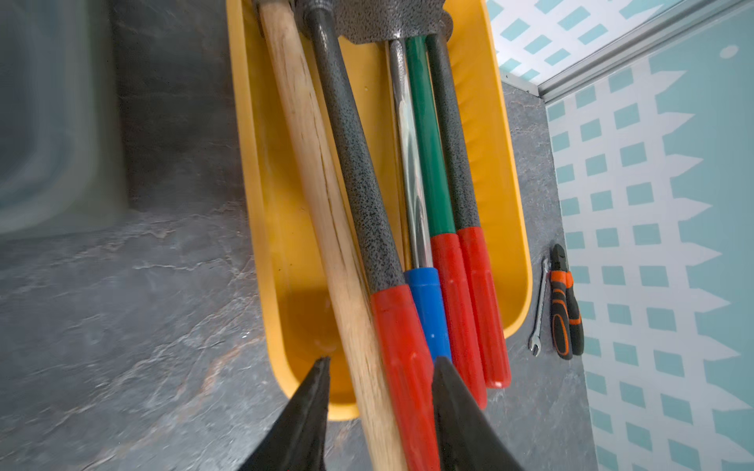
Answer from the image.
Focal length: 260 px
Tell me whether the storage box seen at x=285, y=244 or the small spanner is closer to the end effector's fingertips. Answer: storage box
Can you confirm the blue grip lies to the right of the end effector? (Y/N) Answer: Y.
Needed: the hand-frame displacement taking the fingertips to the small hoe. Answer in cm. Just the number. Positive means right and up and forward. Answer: -1.4, +3.5, +10.6
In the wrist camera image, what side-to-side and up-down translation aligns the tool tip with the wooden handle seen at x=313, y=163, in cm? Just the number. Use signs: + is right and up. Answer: -4.4, +4.5
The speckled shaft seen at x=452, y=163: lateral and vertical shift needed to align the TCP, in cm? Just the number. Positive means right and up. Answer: +6.7, +2.9
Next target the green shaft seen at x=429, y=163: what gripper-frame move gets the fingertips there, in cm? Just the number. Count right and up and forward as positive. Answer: +4.4, +3.2, +16.9
